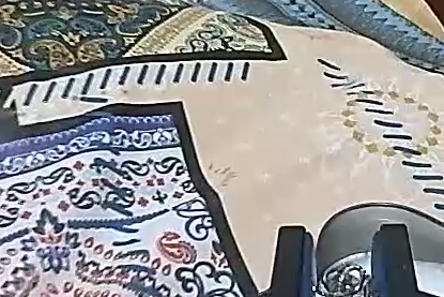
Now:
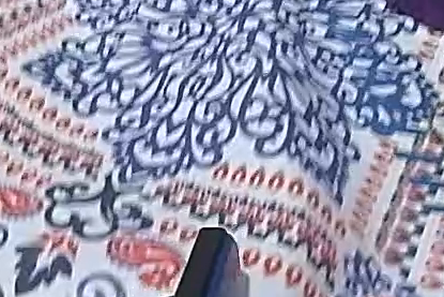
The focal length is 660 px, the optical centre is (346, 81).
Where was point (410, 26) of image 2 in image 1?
out of view
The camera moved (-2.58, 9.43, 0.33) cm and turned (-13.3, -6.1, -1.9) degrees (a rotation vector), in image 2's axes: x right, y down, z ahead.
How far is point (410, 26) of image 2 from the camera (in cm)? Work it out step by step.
Same point in image 1: out of view, so can't triangulate
Depth ≈ 22.5 cm
